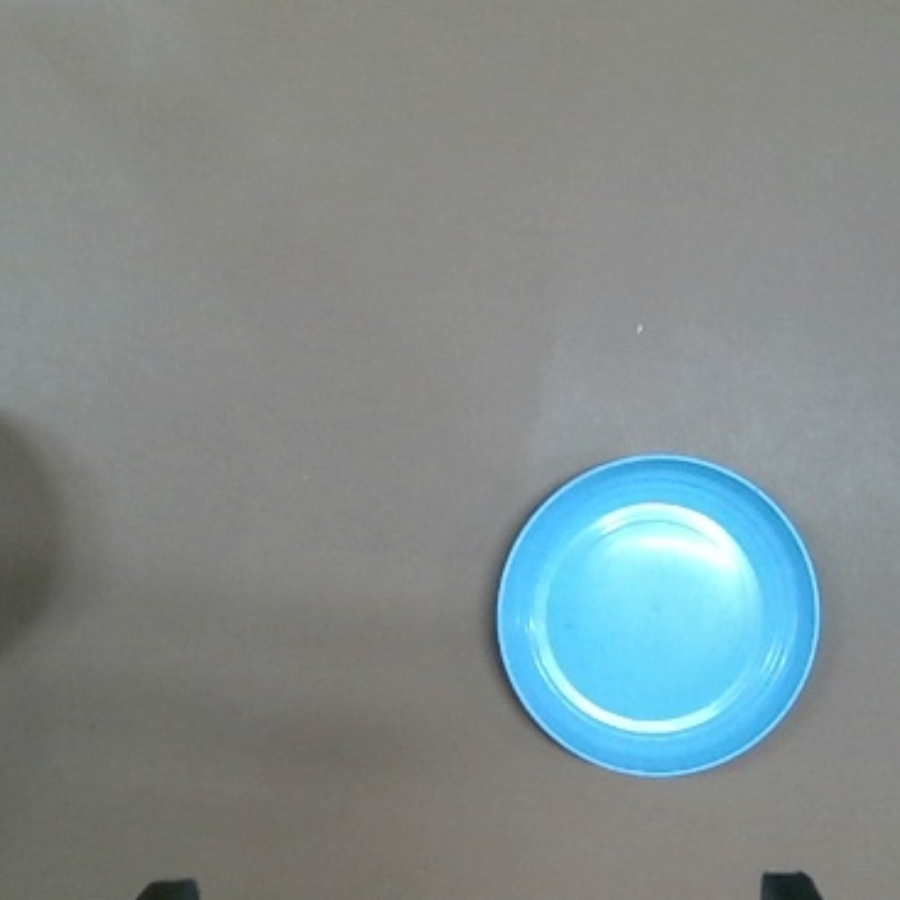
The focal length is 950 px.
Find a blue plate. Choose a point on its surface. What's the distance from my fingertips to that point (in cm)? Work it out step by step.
Where the fingertips would meet: at (483, 893), depth ≈ 16.4 cm
Blue plate: at (655, 604), depth ≈ 59.8 cm
Ahead = object depth − fingertip depth = 59.8 − 16.4 = 43.4 cm
Right of the fingertips ≈ 8.0 cm
Down from the fingertips ≈ -2.5 cm
Distance = √(ahead² + right² + down²) = √(43.4² + 8.0² + (-2.5)²) = 44.2 cm
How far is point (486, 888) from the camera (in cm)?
60.7
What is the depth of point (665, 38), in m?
0.590
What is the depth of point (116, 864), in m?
0.606
